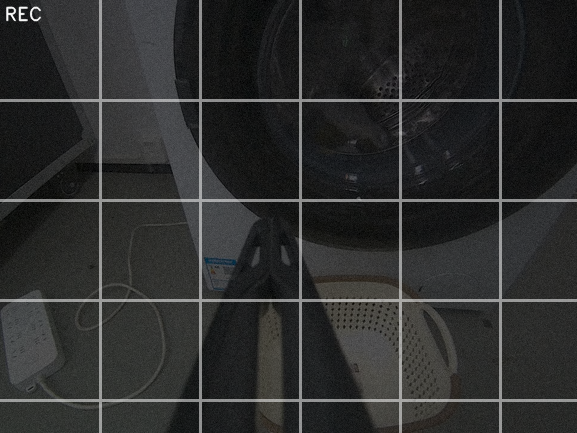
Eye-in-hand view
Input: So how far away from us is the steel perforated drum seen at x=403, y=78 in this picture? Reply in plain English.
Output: 410 mm, roughly.
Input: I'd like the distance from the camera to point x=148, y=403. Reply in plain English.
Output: 516 mm, roughly.
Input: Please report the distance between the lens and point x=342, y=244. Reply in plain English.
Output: The depth is 487 mm.
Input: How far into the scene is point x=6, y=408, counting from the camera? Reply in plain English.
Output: Estimated at 502 mm.
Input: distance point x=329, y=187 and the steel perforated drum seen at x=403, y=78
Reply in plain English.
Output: Estimated: 179 mm.
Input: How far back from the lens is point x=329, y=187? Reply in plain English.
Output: Around 461 mm.
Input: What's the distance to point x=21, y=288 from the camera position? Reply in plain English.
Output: About 731 mm.
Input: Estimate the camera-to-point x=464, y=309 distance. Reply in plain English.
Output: That's 632 mm.
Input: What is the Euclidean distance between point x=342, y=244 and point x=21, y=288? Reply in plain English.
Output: approx 865 mm
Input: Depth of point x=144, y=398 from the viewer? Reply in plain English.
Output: 524 mm.
